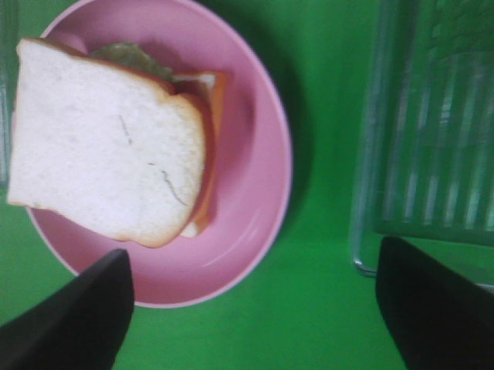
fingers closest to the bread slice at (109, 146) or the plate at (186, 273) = bread slice
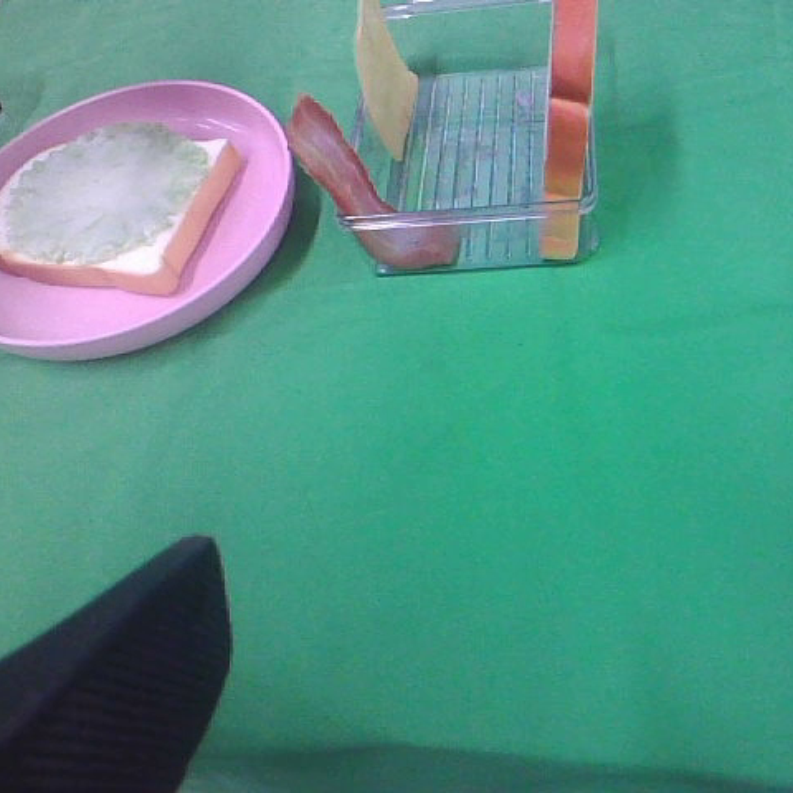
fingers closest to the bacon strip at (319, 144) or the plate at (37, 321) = bacon strip
